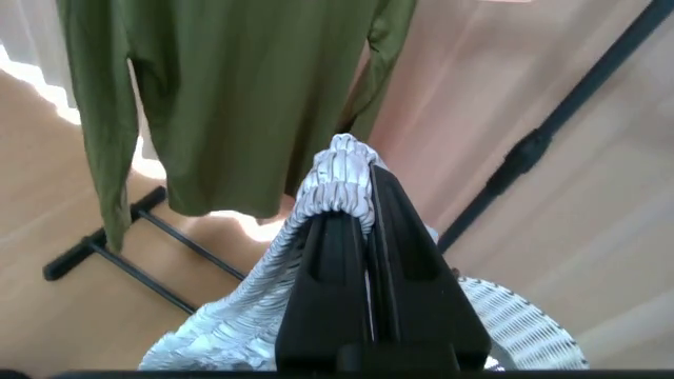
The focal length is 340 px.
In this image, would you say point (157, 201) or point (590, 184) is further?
point (157, 201)

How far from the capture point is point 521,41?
0.57 meters

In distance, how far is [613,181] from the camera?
2.183 ft

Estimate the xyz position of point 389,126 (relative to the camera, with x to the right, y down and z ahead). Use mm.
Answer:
(118, -141, 754)

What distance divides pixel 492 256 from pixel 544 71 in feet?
1.56

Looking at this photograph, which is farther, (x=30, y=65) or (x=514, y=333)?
(x=30, y=65)

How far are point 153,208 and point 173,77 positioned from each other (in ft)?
2.20

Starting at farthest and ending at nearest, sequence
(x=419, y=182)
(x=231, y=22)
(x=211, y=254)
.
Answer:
1. (x=211, y=254)
2. (x=419, y=182)
3. (x=231, y=22)

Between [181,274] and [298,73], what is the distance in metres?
0.69

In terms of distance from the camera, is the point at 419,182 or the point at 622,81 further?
the point at 419,182

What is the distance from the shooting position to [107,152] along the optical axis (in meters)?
0.53

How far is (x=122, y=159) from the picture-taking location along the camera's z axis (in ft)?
1.82

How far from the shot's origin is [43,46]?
0.94m

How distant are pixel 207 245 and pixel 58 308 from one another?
0.38 m

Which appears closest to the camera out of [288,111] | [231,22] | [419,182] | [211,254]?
[231,22]

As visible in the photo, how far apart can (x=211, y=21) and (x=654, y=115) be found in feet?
2.38

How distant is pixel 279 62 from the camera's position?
21.72 inches

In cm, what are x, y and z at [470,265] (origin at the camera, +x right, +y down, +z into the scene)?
(36.2, 20.1, 92.3)

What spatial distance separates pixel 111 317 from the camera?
84.4 centimetres

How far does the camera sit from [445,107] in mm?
686

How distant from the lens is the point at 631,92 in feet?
1.85

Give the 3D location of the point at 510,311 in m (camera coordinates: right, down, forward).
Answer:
(0.377, 0.259, 0.738)

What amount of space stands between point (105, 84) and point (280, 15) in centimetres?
26.0
